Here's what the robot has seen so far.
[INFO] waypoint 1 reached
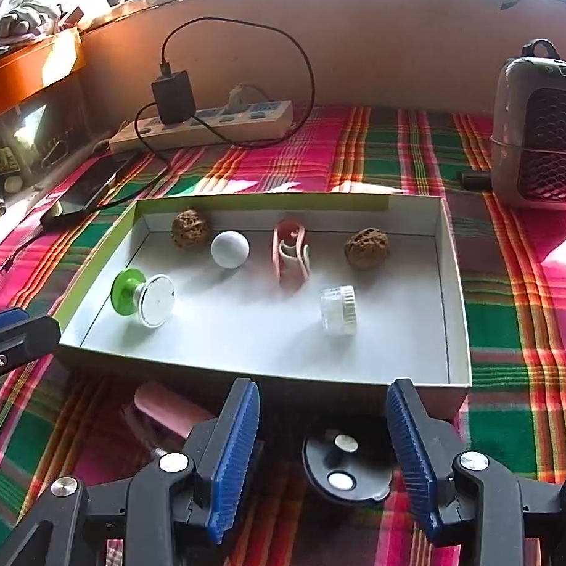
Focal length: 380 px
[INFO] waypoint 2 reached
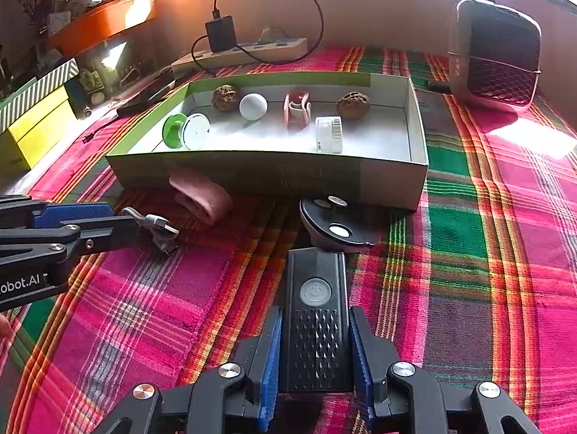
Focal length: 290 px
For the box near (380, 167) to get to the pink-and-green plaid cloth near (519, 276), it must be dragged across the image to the right.
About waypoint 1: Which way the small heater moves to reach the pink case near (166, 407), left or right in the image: left.
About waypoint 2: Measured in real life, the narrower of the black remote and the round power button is the round power button.
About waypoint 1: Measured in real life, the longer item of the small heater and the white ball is the small heater.
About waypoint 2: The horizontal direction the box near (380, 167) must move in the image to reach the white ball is left.
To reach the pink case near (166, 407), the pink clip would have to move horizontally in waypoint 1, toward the left.
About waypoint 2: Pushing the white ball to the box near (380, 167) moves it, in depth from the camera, closer
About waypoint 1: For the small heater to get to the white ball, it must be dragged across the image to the left.
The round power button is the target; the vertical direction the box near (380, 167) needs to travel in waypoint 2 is down.
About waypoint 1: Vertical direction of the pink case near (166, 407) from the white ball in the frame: down
